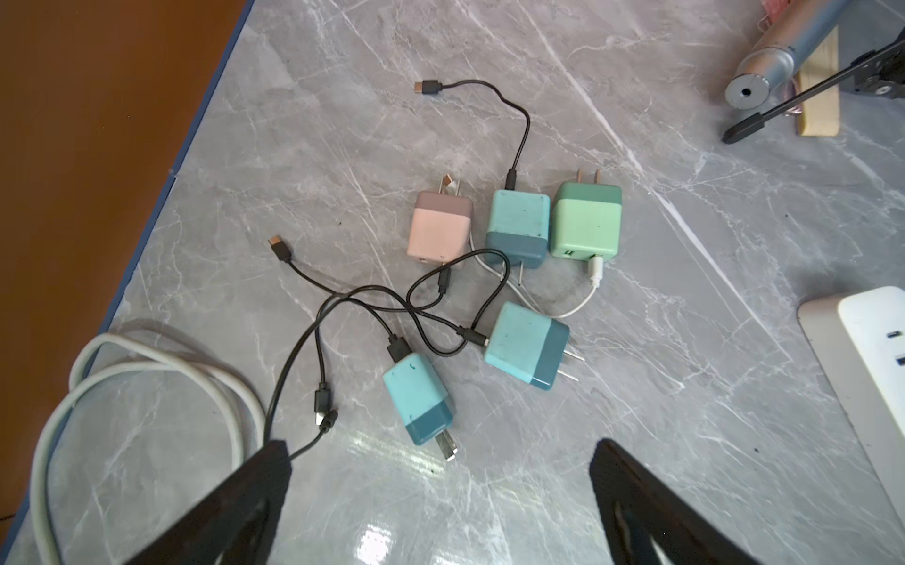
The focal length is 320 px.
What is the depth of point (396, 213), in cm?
25.8
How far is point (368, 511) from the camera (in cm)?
21.1
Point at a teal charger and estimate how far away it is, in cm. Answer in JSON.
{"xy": [526, 346], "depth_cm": 19.8}
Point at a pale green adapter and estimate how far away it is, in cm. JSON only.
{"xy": [586, 218], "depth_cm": 21.3}
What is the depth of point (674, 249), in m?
0.227
